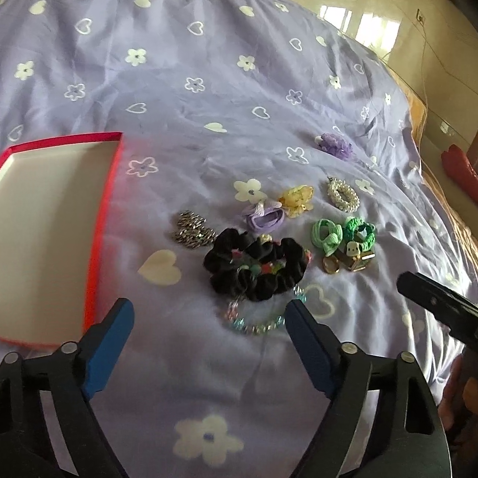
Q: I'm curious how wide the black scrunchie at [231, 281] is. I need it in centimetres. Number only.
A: 5.2
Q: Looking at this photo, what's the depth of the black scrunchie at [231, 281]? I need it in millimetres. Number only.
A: 169
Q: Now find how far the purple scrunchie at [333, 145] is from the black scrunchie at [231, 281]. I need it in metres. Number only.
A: 0.374
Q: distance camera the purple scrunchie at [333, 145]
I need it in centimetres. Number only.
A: 37.0
